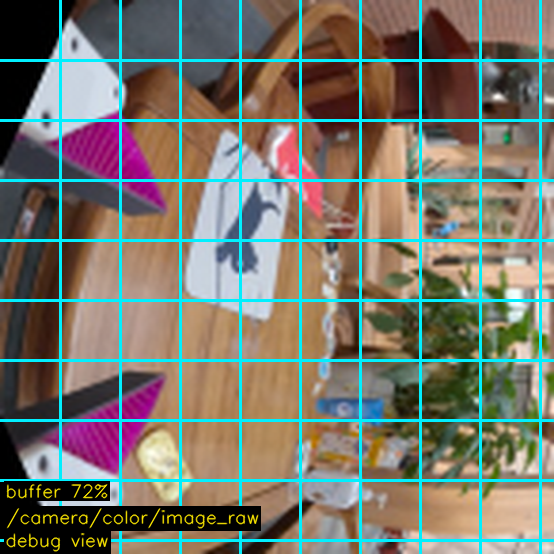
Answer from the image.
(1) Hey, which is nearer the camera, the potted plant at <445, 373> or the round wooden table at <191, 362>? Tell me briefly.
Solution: The round wooden table is closer.
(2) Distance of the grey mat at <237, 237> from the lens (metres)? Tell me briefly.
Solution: Estimated at 0.501 meters.
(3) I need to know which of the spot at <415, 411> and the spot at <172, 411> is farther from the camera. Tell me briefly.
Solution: The spot at <415, 411>, it's more distant.
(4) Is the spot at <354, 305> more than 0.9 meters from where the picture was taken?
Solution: Yes
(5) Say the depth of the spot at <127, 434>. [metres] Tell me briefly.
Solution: It's about 0.112 meters away.
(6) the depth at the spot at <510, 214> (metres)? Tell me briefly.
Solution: Approximately 5.713 meters.
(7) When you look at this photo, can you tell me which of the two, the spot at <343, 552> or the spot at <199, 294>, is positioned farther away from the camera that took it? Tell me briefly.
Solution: The spot at <343, 552> is further.
